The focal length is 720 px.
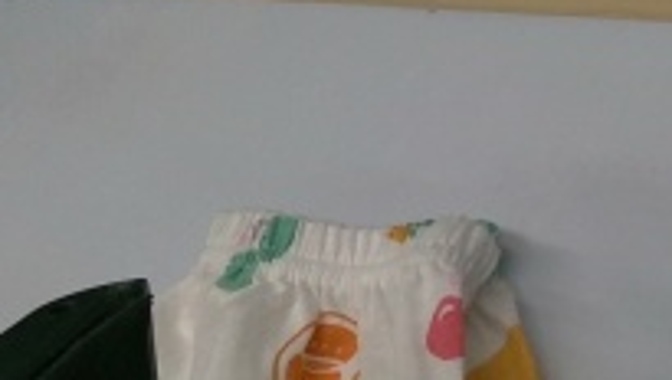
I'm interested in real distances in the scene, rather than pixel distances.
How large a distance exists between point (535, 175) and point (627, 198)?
0.03 meters

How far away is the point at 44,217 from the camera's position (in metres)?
0.33

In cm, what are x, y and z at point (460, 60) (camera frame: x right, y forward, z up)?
(4.6, 25.9, 4.7)

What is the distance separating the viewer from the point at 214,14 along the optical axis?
37.9 cm

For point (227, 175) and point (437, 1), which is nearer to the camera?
point (227, 175)

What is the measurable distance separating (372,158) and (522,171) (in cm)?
5.7

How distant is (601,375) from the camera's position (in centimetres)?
15.6

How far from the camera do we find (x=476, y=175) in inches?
8.56

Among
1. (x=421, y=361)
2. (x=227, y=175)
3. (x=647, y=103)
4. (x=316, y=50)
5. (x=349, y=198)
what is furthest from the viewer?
(x=316, y=50)

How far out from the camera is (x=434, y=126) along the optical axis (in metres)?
0.24

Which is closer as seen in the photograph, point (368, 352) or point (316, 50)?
point (368, 352)

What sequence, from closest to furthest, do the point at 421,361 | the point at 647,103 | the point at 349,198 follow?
the point at 421,361 < the point at 647,103 < the point at 349,198

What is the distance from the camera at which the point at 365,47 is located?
29.3 centimetres

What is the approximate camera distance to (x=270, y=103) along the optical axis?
0.985 ft

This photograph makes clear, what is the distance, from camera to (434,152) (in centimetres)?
23.3

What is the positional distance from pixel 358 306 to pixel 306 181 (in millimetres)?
86

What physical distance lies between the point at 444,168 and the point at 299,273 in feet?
0.21

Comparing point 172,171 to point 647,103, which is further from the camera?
point 172,171

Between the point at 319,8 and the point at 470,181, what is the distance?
0.15 metres

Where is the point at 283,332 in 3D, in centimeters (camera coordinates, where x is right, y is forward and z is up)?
(-1.3, 17.8, -3.5)

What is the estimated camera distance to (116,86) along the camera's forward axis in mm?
377

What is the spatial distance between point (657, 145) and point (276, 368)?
0.391 feet

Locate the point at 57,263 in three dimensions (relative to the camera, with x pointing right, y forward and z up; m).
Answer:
(-0.108, 0.296, -0.030)
